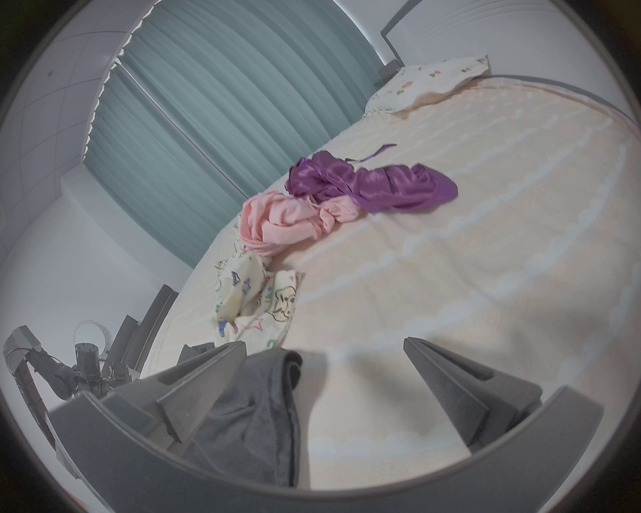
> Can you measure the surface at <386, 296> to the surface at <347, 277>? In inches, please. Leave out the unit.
2.2
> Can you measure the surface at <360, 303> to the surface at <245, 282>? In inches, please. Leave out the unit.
5.8
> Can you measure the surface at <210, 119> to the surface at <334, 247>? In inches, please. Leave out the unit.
69.4
